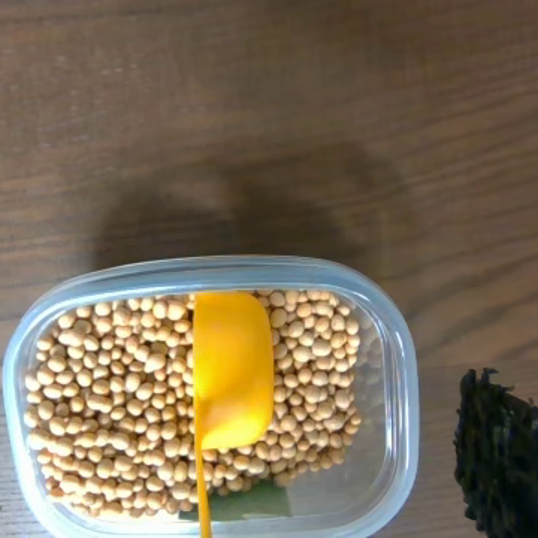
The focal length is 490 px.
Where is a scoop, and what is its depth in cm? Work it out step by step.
Position in the image: (233, 375)
Opposite edges: (195, 414), (271, 414)
Span in pixels = 271 - 195 = 76 px
True span: about 3.1 cm
Depth = focal length * true span / span in pixels = 490 * 3.1 / 76 = 20.0 cm
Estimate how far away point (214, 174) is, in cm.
24.7
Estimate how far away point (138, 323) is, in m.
0.200
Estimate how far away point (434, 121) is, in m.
0.239
